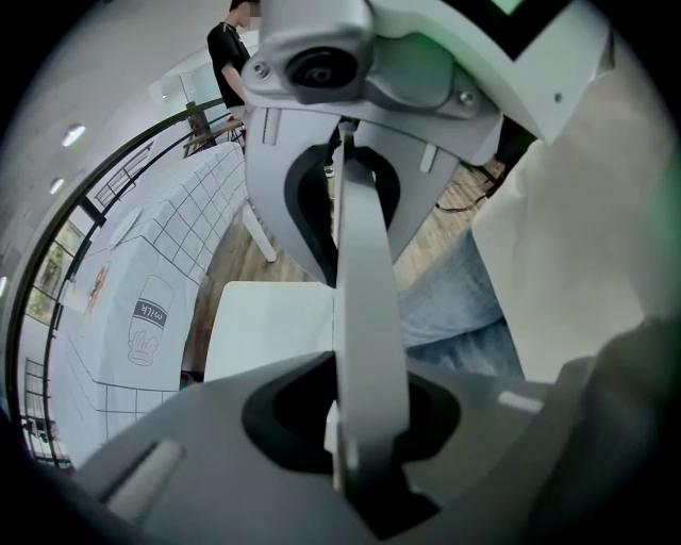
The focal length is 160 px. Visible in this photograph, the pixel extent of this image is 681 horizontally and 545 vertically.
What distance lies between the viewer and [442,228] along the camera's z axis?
1182 mm

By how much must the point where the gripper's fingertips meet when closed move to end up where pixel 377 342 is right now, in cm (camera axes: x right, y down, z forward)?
(0.4, -2.7, -5.3)

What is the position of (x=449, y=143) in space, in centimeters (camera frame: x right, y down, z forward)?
(4.2, -5.2, 4.7)

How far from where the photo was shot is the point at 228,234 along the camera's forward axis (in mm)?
1154

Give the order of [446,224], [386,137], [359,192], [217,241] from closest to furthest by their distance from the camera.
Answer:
[386,137]
[359,192]
[217,241]
[446,224]

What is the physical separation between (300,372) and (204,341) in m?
1.143

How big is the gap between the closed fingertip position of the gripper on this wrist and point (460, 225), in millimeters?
1568

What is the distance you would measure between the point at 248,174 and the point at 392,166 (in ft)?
0.211

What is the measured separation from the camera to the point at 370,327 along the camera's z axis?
6.0 centimetres

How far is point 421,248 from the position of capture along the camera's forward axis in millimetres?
1080

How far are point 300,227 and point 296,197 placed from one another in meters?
0.016

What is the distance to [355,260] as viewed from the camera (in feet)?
0.246

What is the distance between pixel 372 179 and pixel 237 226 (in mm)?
1472

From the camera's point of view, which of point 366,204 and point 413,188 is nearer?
point 413,188

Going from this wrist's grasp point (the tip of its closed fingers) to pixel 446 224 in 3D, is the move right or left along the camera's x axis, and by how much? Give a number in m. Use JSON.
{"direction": "right", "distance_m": 0.866}

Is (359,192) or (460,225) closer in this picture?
(359,192)

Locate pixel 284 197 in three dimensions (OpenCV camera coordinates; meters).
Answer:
(-0.028, -0.035, 0.069)

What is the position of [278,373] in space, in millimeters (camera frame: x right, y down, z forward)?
(-33, 51, 69)

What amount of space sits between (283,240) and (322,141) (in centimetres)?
5.5

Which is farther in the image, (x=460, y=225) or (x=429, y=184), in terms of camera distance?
(x=460, y=225)

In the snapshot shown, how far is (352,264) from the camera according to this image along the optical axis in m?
0.074

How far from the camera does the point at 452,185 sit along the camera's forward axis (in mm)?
1545

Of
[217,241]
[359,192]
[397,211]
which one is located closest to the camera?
[397,211]

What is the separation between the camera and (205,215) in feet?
1.262

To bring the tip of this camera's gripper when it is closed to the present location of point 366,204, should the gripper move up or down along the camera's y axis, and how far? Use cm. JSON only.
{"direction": "up", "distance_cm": 9.4}

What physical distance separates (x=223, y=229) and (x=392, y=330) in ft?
2.067

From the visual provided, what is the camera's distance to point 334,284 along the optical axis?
0.113 metres
